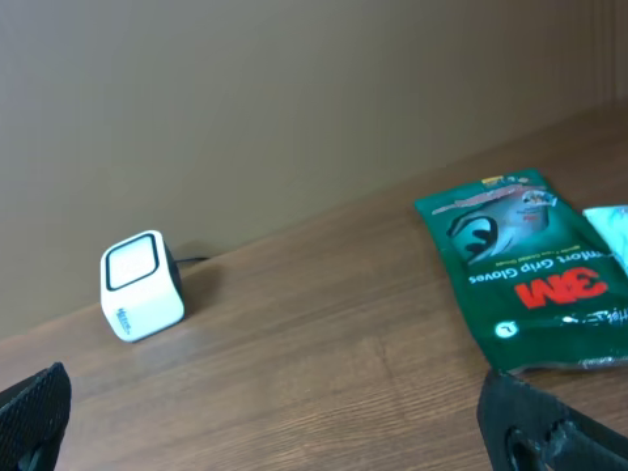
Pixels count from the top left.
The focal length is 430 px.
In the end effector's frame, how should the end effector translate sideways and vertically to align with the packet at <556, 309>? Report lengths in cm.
It's 20.5 cm to the right and 10.6 cm down in the gripper's frame.
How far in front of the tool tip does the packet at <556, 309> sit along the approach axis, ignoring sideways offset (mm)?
Approx. 187 mm.
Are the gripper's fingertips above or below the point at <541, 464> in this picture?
In the picture, the gripper's fingertips are above the point at <541, 464>.
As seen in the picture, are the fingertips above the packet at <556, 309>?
No.
